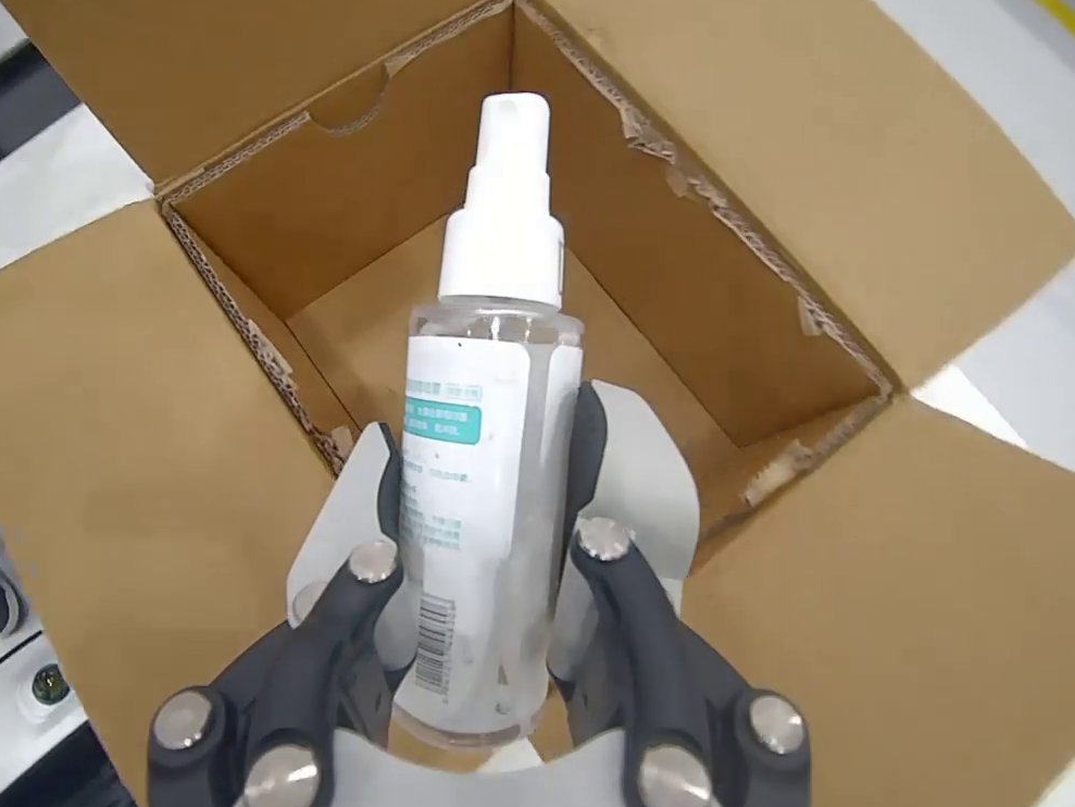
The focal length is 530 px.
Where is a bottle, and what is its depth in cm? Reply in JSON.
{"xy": [491, 354], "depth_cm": 9.8}
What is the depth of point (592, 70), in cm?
27.4
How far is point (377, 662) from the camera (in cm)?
8.5
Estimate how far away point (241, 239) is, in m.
0.311
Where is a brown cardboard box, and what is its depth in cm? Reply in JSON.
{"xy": [796, 218], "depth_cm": 24.6}
